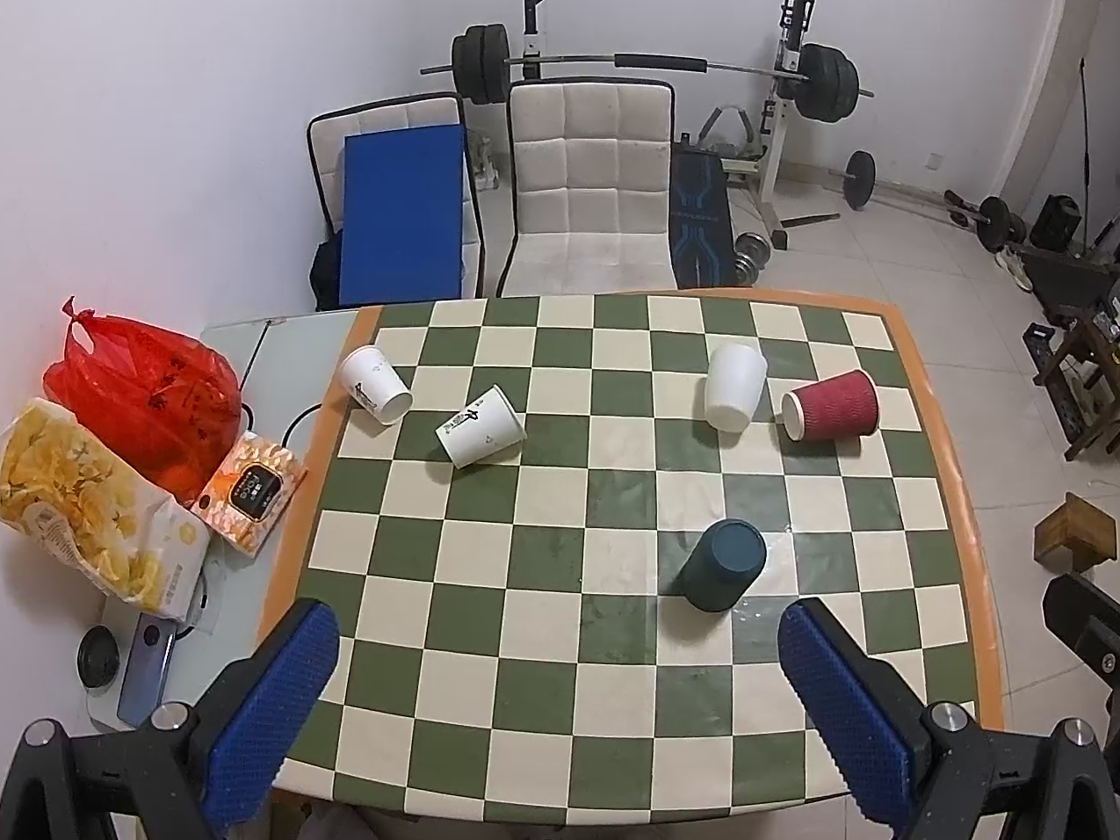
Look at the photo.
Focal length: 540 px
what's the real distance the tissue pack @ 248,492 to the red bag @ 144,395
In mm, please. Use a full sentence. The tissue pack @ 248,492 and the red bag @ 144,395 sit about 187 millimetres from each other.
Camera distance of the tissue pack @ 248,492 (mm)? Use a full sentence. The depth of the tissue pack @ 248,492 is 565 millimetres.
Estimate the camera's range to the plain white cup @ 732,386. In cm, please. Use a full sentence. The z-distance from the camera to the plain white cup @ 732,386 is 60.3 centimetres.
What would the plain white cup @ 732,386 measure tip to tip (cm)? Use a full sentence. Tip to tip, the plain white cup @ 732,386 measures about 11.2 centimetres.
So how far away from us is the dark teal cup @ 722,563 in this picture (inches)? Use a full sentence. The distance from the camera to the dark teal cup @ 722,563 is 17.4 inches.
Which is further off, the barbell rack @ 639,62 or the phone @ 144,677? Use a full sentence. Of the pair the barbell rack @ 639,62 and the phone @ 144,677, the one farther out is the barbell rack.
